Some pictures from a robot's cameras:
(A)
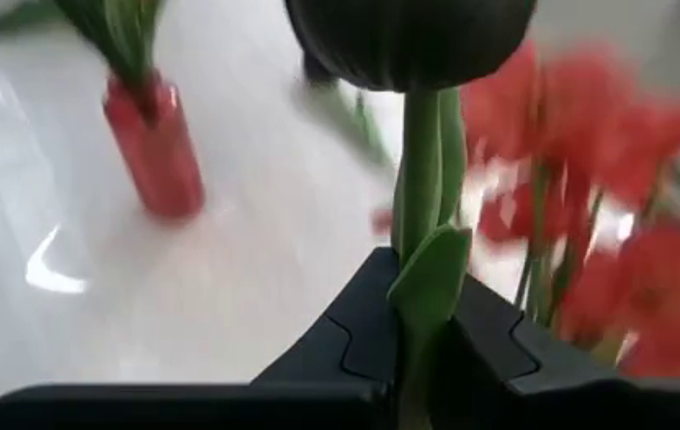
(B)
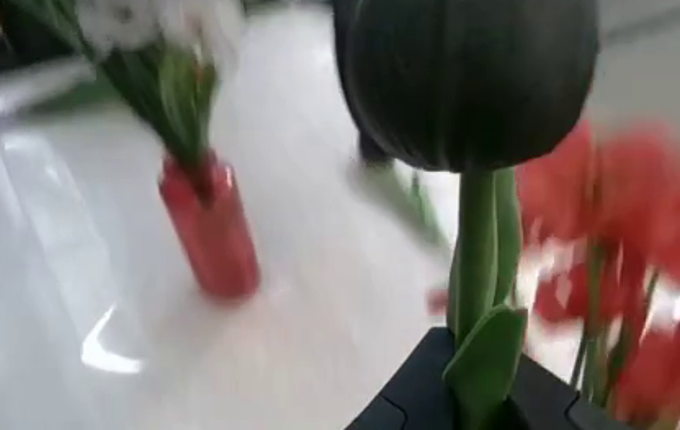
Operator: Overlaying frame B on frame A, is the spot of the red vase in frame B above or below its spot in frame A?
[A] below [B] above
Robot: [A]
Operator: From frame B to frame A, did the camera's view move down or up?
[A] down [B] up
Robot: [A]
